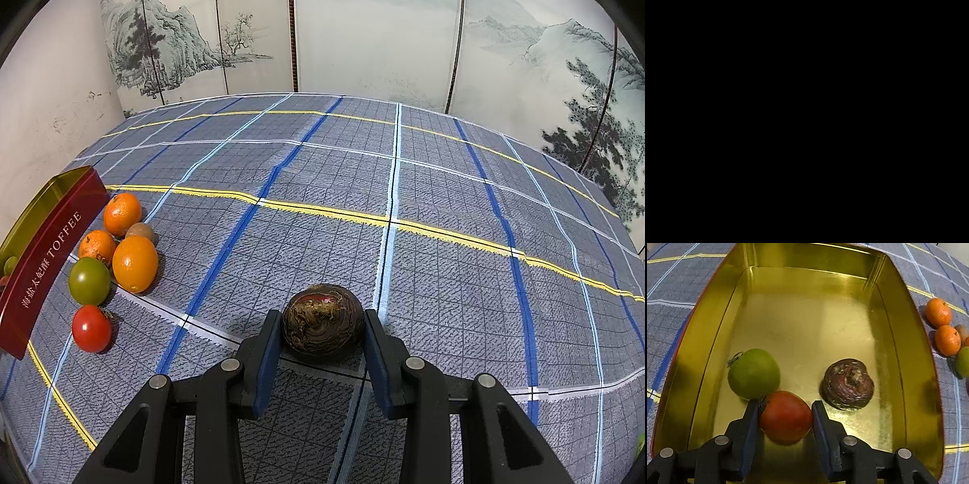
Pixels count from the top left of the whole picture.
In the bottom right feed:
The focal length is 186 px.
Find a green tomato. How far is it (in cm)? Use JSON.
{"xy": [754, 373], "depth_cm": 10.9}
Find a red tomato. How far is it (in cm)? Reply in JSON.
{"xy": [785, 415], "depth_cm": 10.1}
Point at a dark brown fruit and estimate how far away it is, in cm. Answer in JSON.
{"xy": [847, 384], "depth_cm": 12.3}
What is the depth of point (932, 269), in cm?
26.1
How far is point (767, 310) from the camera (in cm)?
18.4
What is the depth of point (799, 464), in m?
0.116
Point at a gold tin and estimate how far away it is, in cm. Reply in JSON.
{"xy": [918, 333], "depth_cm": 12.4}
